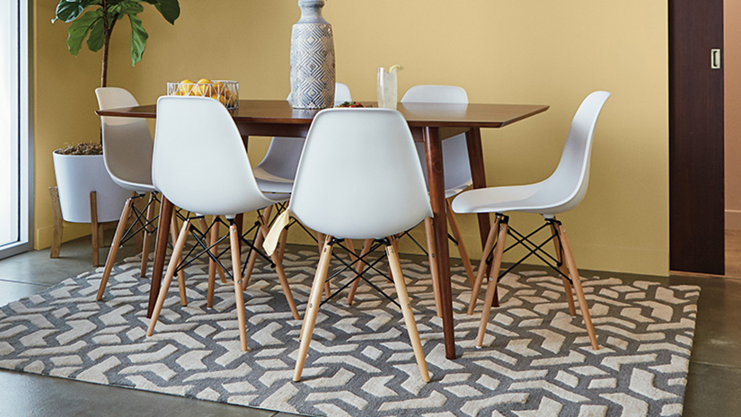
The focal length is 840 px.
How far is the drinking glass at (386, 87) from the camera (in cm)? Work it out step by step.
Edge pixels: (393, 65), (392, 110)
Actual span ≈ 15.5 cm
Span in the image = √((393 - 392)² + (110 - 65)²) = 45 px
Distance = focal length · actual span / span in the image = 840 · 15.5 / 45 = 289.3 cm
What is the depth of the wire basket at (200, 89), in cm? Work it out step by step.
Edge pixels: (166, 92), (238, 95)
Actual span ≈ 26.5 cm
Span in the image = √((238 - 166)² + (95 - 92)²) = 72 px
Distance = focal length · actual span / span in the image = 840 · 26.5 / 72 = 309.2 cm
